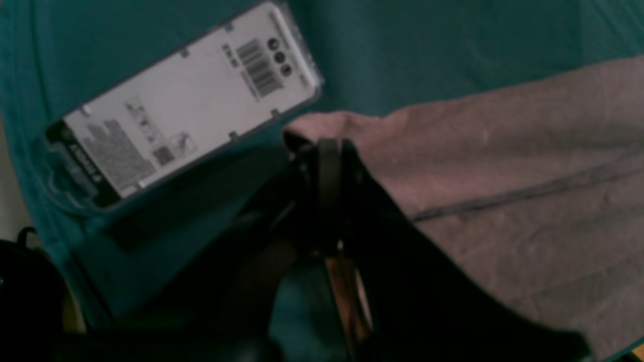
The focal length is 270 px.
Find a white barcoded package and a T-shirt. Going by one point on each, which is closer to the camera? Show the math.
White barcoded package: pixel (186, 100), depth ≈ 12.2 cm
T-shirt: pixel (528, 151), depth ≈ 14.6 cm
Compare the depths: 12.2 < 14.6
Answer: white barcoded package
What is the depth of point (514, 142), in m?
0.144
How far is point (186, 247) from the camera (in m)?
0.158
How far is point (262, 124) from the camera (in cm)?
13.0
